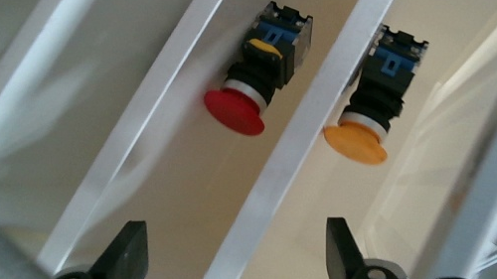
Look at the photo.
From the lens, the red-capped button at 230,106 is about 8.1 inches away.
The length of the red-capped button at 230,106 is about 1.4 inches.
